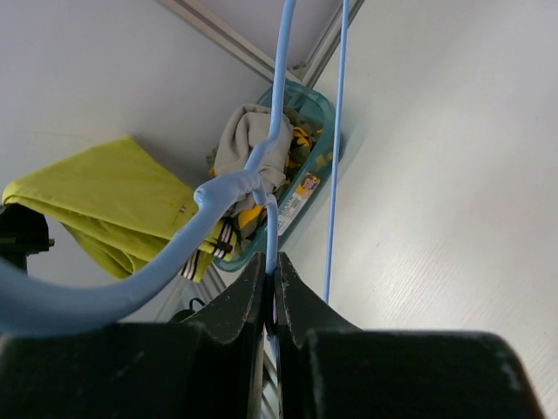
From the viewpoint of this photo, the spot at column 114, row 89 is 616 mm away.
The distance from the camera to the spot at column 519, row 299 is 361 mm.
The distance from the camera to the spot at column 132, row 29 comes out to 583 mm.
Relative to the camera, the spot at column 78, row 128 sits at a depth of 620 mm.
